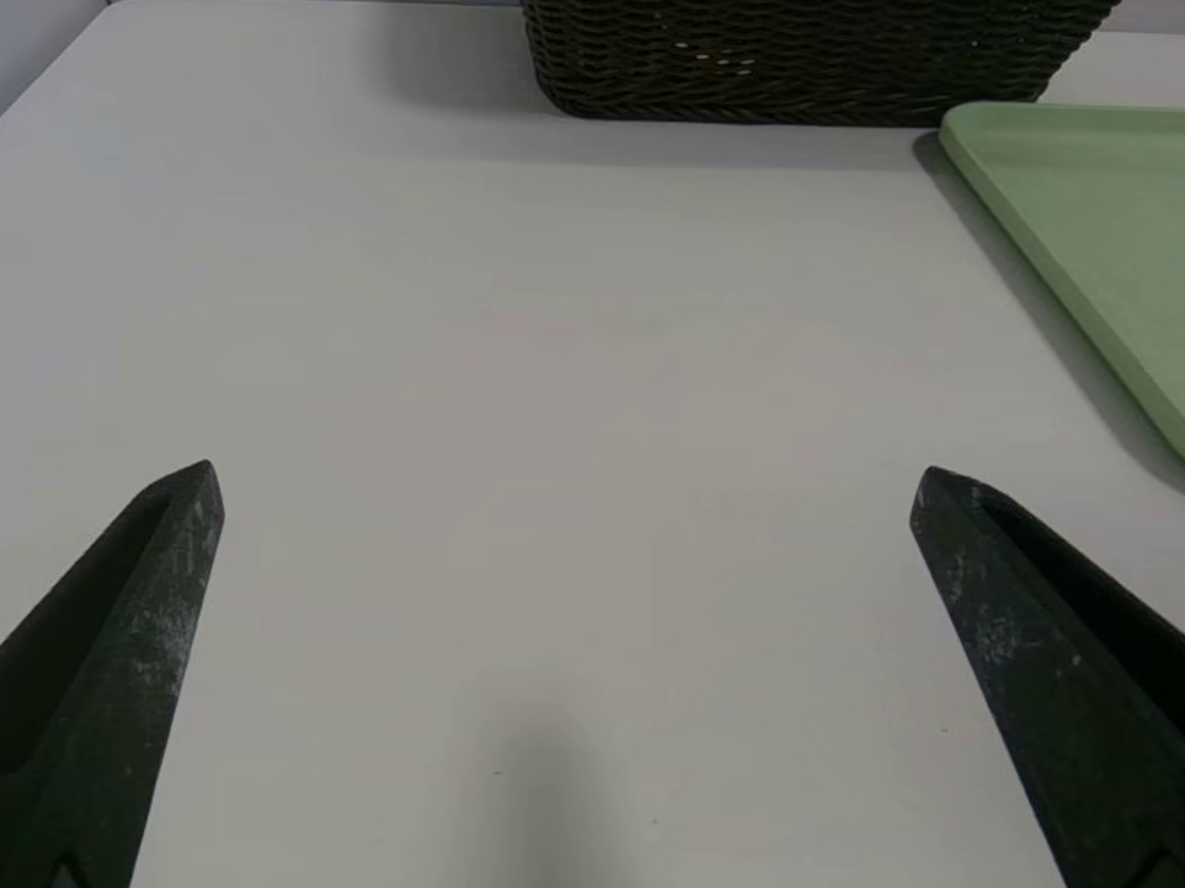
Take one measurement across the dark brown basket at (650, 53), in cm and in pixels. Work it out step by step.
Real size ≈ 23.8 cm
Edges: (532, 55), (1067, 55)
Size in the image = 1067 - 532 = 535 px
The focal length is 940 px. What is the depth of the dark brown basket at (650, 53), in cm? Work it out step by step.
Distance from the camera = focal length · real size / size in the image = 940 · 23.8 / 535 = 41.8 cm
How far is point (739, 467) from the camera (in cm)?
26.4
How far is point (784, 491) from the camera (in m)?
0.257
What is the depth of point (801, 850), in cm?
18.3
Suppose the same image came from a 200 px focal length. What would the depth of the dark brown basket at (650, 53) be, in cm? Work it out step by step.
Distance from the camera = focal length · real size / size in the image = 200 · 23.8 / 535 = 8.9 cm
